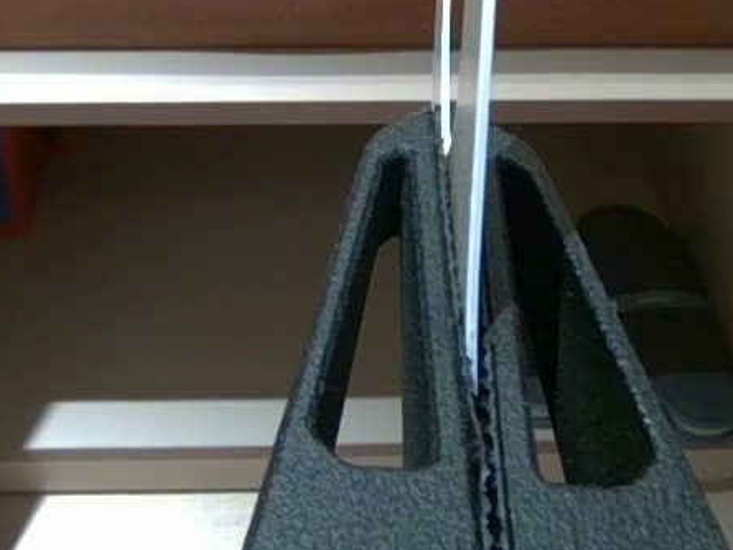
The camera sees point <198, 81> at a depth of 68.4 cm.
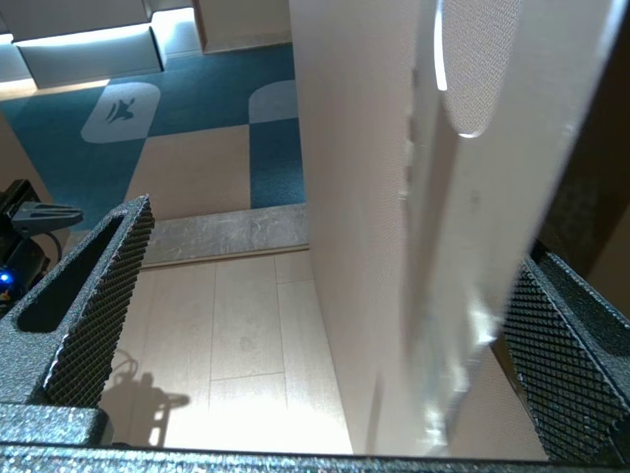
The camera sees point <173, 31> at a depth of 304.7 cm.
